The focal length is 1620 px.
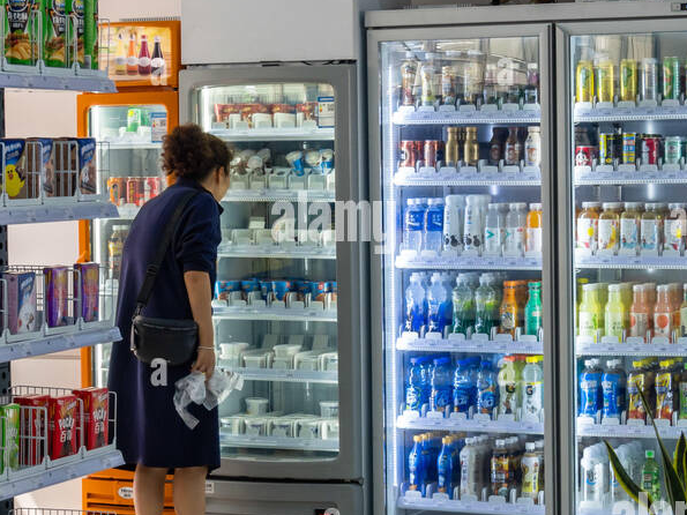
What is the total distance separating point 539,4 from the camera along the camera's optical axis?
662cm

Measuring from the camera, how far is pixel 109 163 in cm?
749

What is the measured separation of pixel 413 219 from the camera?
688 centimetres

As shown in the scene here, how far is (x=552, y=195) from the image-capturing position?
21.3ft

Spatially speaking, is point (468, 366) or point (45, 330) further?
point (468, 366)

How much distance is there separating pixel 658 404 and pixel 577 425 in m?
0.35

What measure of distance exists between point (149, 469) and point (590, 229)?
6.65 feet

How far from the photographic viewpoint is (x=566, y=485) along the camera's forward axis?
6538 mm

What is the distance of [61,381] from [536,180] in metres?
2.68

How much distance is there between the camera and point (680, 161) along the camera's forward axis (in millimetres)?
6474

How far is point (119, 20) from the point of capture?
7.65m

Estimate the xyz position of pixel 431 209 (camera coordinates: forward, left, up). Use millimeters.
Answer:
(6849, -370, 202)

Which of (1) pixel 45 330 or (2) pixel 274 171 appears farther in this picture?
(2) pixel 274 171

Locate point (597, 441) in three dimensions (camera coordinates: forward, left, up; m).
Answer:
(6.78, -1.06, -0.77)

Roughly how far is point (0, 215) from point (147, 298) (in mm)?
2224

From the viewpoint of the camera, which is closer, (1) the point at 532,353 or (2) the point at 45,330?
(2) the point at 45,330

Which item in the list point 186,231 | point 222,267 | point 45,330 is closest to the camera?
point 45,330

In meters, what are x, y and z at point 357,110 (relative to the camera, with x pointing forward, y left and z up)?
(6.73, -0.06, 0.61)

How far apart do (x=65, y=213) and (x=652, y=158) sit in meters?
3.03

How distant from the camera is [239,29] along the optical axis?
22.5 ft

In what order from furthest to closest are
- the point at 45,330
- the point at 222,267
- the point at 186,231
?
the point at 222,267, the point at 186,231, the point at 45,330

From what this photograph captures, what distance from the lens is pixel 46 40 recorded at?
13.7 feet

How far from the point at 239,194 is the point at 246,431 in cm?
103
